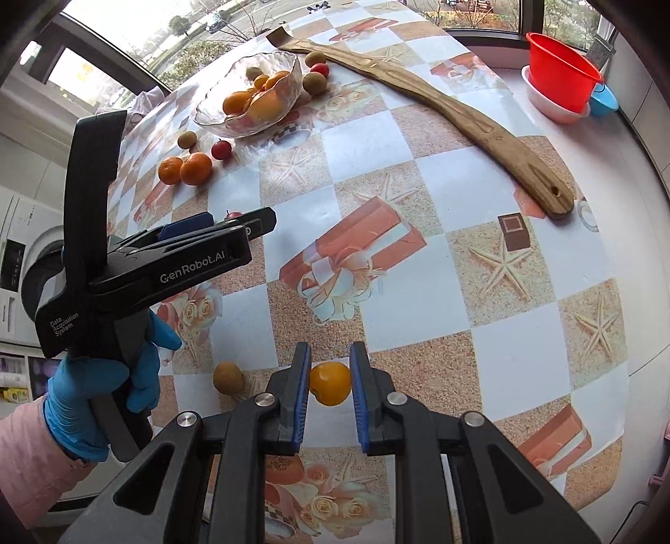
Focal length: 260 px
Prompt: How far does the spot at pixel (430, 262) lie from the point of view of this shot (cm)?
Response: 15.4 cm.

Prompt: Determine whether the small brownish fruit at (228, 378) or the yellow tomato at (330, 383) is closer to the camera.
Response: The yellow tomato.

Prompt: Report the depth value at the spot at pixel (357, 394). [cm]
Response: 8.4 cm.

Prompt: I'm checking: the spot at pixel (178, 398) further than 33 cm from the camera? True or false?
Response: False.

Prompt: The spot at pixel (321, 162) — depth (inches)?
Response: 7.8 in.

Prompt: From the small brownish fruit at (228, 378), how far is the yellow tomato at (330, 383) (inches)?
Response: 4.1 in.

